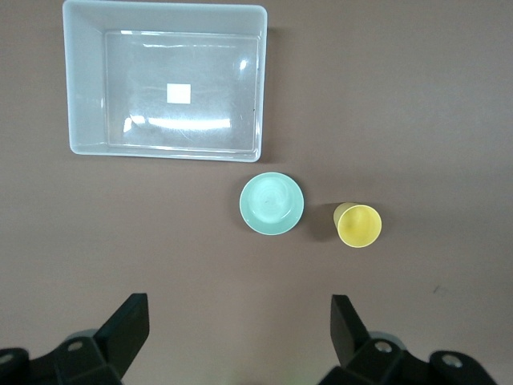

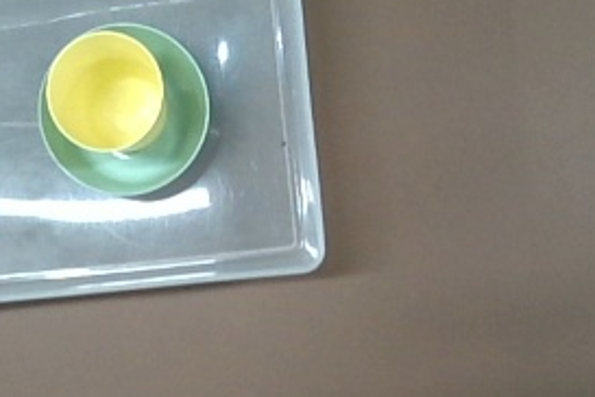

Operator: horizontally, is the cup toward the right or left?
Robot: left
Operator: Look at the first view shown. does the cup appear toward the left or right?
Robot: right
